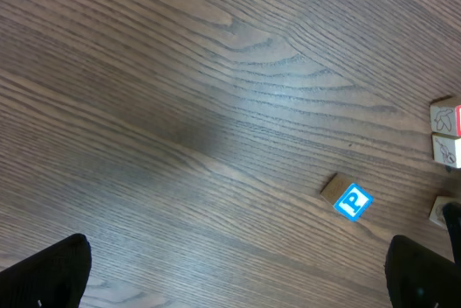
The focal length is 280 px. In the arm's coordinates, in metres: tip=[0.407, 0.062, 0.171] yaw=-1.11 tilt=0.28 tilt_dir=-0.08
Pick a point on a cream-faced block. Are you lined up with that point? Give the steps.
Cream-faced block: pixel (457, 150)
Where the gripper would land: (205, 146)
Gap right in the image ≈ 0.243 m
Gap up in the image ≈ -0.003 m
Image right, in the arm's axes = (cos(yaw), sin(yaw)) = (cos(-1.11), sin(-1.11)) = (0.445, -0.896)
Image up, in the arm's axes = (-sin(yaw), cos(yaw)) = (0.896, 0.445)
Move = gap right × image right + gap up × image up = 0.243 × (0.445, -0.896) + (-0.003) × (0.896, 0.445) = (0.105, -0.219) m
New position = tip + move = (0.407, 0.062) + (0.105, -0.219) = (0.512, -0.157) m
Distance to move = √(0.105² + (-0.219)²) = 0.243 m
Lined up (within 0.02 m)? 0.243 ≥ 0.02, so no
